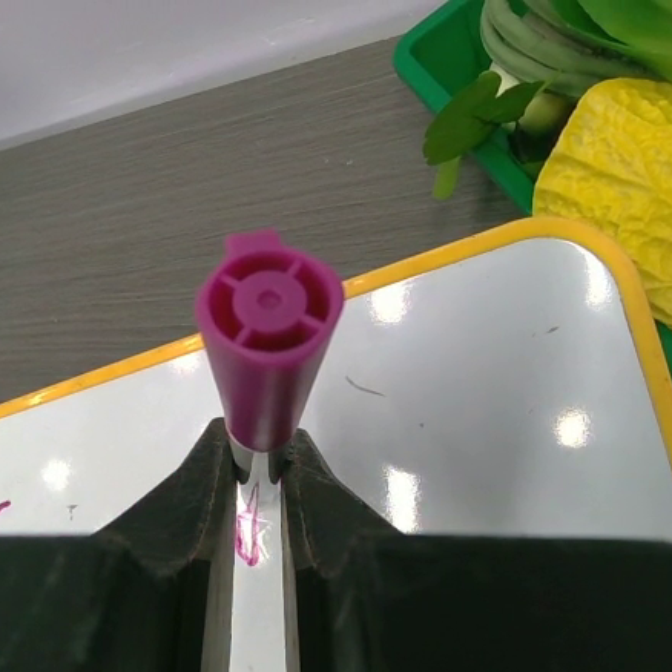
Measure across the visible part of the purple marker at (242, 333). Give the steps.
Actual size ≈ 1.4 cm
Opposite edges: (196, 315), (319, 364)
Size in pixels = √((319 − 196)² + (364 − 315)²) = 132 px
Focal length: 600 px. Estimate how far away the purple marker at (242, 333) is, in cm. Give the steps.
Depth = focal length × actual size ÷ size in pixels = 600 × 1.4 ÷ 132 = 6.4 cm
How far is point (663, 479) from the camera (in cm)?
15.9
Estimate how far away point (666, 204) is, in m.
0.21
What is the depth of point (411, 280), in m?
0.17
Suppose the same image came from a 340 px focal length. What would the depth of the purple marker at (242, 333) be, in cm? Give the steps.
Depth = focal length × actual size ÷ size in pixels = 340 × 1.4 ÷ 132 = 3.6 cm
